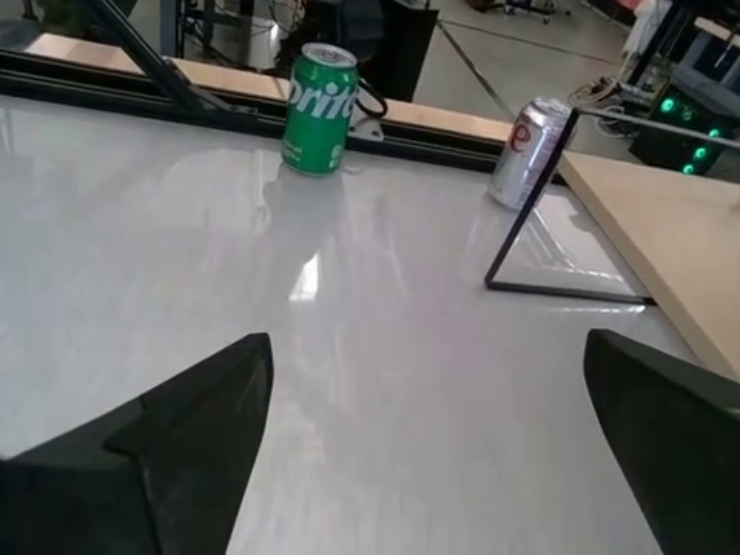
Depth reading at the spot at (159,520)?
A. 1.2 inches
B. 2.5 inches
Answer: B
From this vantage point, how far off is the spot at (575,343)?
A. 17.5 inches
B. 26.1 inches
Answer: A
Looking at this photo, is the spot at (444,238) farther from the camera than the spot at (497,164)?
A. Yes
B. No
Answer: B
